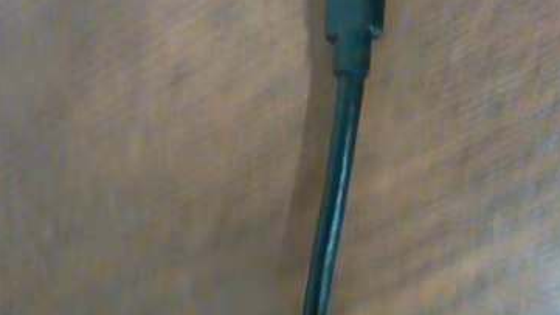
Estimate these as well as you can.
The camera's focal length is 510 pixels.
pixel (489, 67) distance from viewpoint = 0.091 metres.
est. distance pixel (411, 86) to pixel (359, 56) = 0.012 metres.
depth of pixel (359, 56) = 0.091 metres.
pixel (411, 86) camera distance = 0.094 metres.
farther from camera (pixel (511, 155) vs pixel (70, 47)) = Pixel (70, 47).
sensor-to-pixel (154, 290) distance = 0.105 metres.
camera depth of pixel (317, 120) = 0.098 metres.
